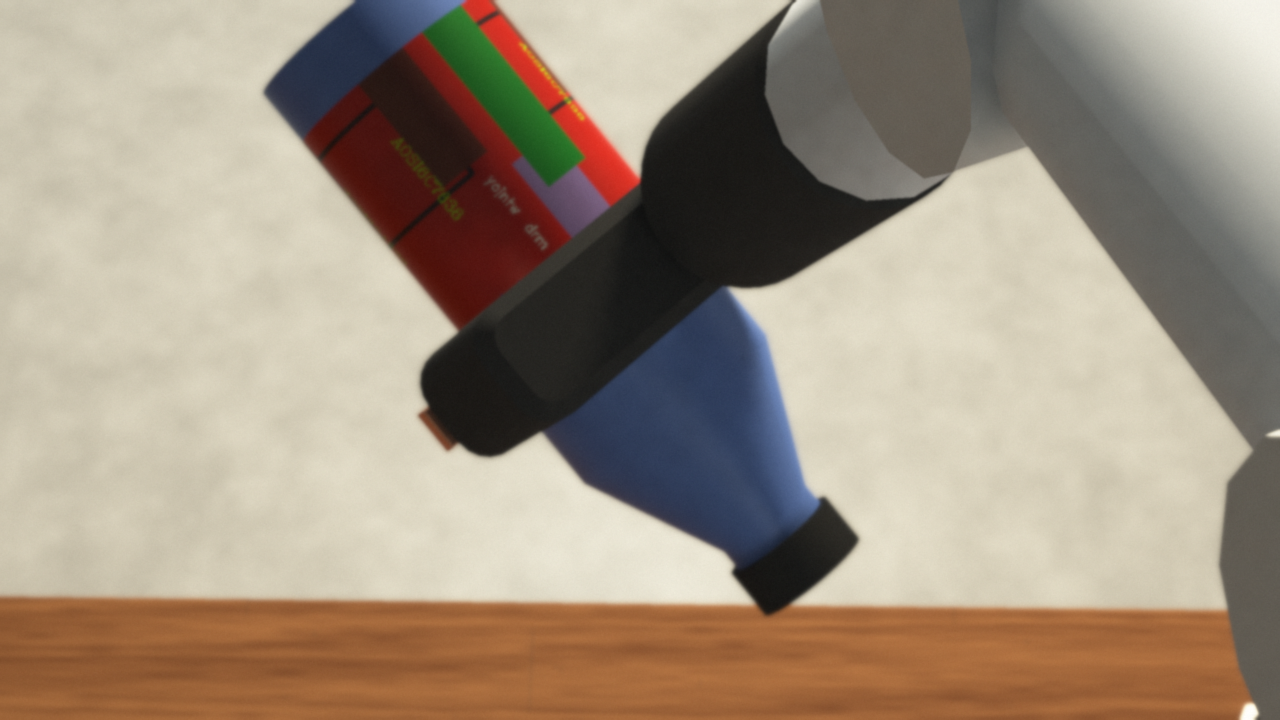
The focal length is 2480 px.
Farther one, the surface at [896, 465] or the bottle near [500, 203]?
the surface at [896, 465]
What depth would a depth sensor at the camera report for the surface at [230, 115] (mm)?
2167 mm
I want to know how far the surface at [1255, 718] is from the camera. Report lengths in mm.
816 mm
Camera distance of the surface at [845, 203] (mm)?
433 mm
